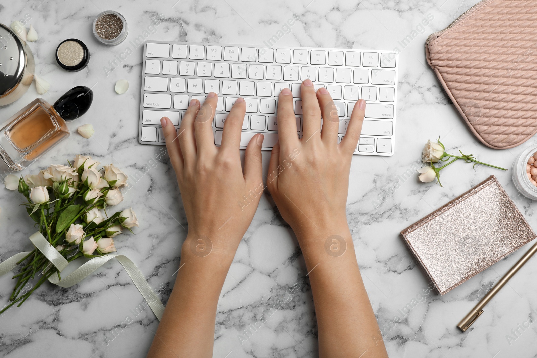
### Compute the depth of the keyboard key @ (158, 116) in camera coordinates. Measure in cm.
Approximately 43.3 cm.

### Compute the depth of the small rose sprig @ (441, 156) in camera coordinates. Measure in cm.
Approximately 43.6 cm.

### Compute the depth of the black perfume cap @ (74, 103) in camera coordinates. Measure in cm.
Approximately 43.0 cm.

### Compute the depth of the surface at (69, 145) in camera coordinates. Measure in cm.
Approximately 44.6 cm.

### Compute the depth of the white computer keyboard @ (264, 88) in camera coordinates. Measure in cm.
Approximately 43.1 cm.

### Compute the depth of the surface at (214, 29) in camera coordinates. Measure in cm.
Approximately 44.9 cm.

